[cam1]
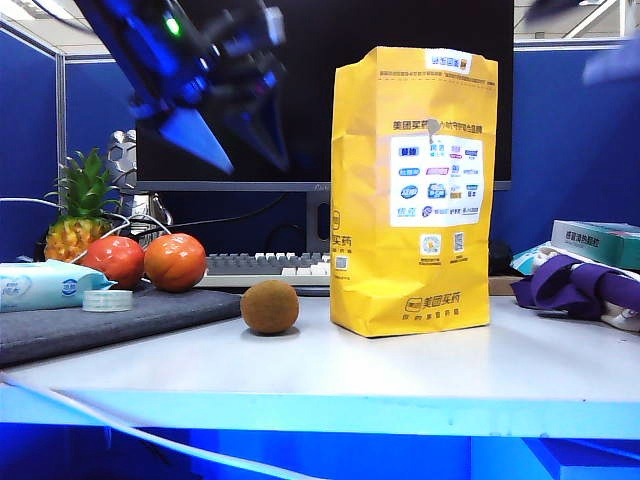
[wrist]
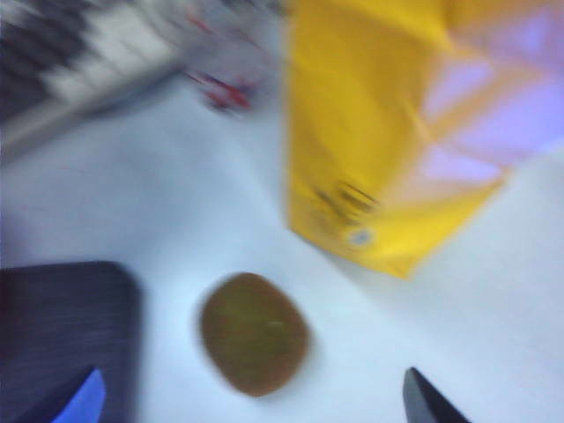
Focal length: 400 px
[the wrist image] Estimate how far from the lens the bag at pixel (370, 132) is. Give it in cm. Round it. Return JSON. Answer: {"answer_cm": 14}
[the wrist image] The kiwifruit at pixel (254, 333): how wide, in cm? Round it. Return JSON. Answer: {"answer_cm": 7}
